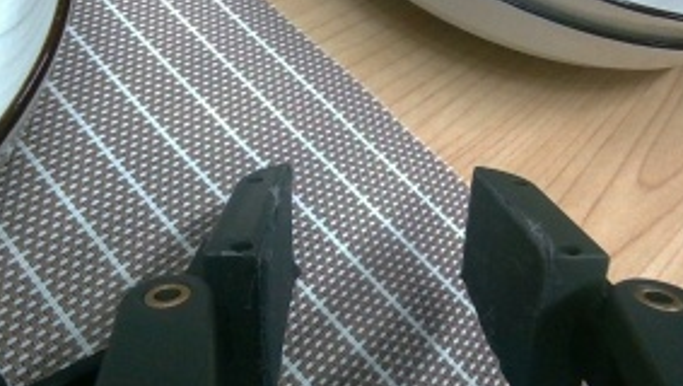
distance from camera to the point at [553, 317]? [centimetres]
Answer:
7.4 centimetres.
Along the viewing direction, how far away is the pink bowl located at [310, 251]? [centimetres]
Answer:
I can't tell, because I don't see any pink bowl.
depth of the point at [312, 225]
[centimetres]
Answer:
11.6 centimetres.
Give a pixel on the grey striped woven placemat, and its distance along the optical axis in centimetres.
Answer:
[184, 121], 12.2 centimetres
